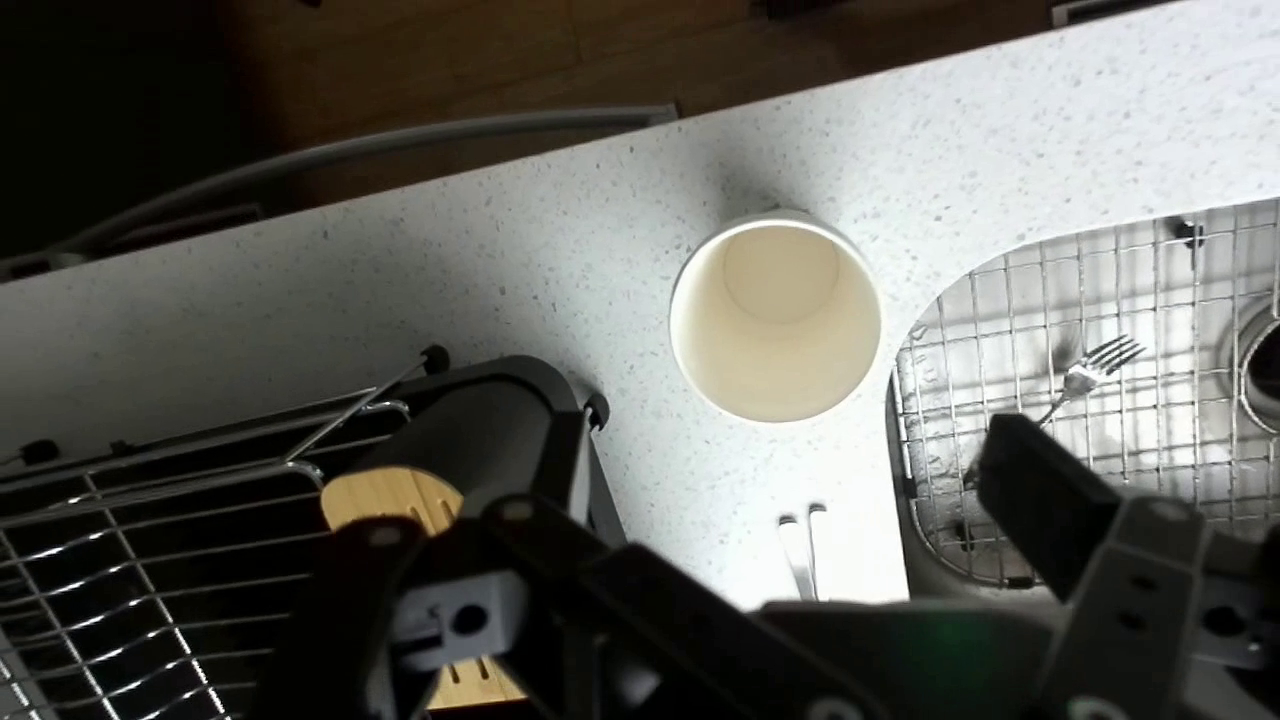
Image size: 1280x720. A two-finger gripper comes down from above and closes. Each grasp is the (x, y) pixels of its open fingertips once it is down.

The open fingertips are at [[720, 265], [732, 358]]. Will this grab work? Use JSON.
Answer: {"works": false, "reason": "finger_hits_object"}

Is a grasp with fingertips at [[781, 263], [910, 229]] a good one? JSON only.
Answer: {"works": true}

